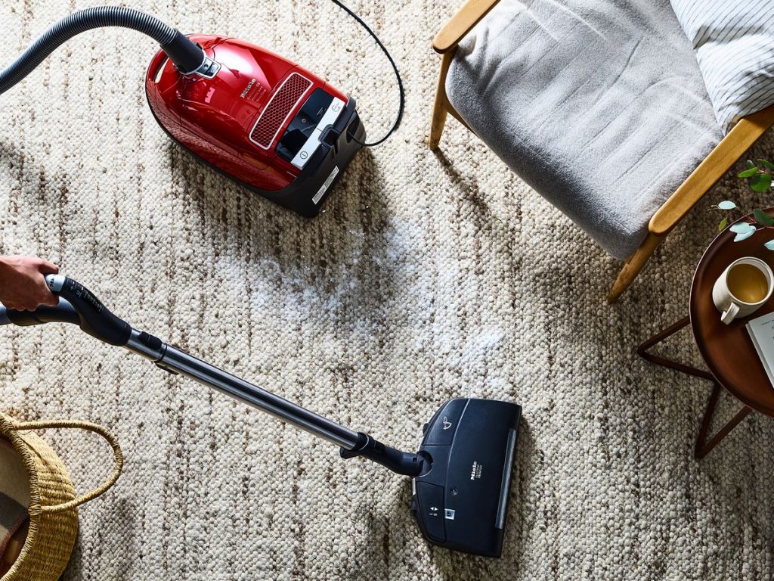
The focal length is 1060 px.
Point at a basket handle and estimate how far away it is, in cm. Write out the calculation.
Pixel: (88, 428)
Endpoints: (58, 420), (101, 493)
Size in pixels = √((101 − 58)² + (493 − 420)²) = 85 px
True size ≈ 18.2 cm
Distance = focal length × true size ÷ size in pixels = 1060 × 18.2 ÷ 85 = 227.0 cm
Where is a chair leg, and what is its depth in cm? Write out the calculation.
Pixel: (440, 103)
Endpoints: (432, 149), (448, 52)
Size in pixels = √((448 − 432)² + (149 − 52)²) = 98 px
True size ≈ 21.7 cm
Distance = focal length × true size ÷ size in pixels = 1060 × 21.7 ÷ 98 = 234.7 cm
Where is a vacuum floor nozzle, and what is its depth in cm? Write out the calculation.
Pixel: (468, 474)
Endpoints: (456, 550), (478, 399)
Size in pixels = √((478 − 456)² + (550 − 399)²) = 153 px
True size ≈ 32.9 cm
Distance = focal length × true size ÷ size in pixels = 1060 × 32.9 ÷ 153 = 227.9 cm
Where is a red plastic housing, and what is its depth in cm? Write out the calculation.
Pixel: (233, 107)
Endpoints: (147, 73), (345, 101)
Size in pixels = √((345 − 147)² + (101 − 73)²) = 200 px
True size ≈ 43.4 cm
Distance = focal length × true size ÷ size in pixels = 1060 × 43.4 ÷ 200 = 230.0 cm
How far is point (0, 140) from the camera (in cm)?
258.0
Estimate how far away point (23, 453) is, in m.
2.178
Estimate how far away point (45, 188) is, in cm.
255.4
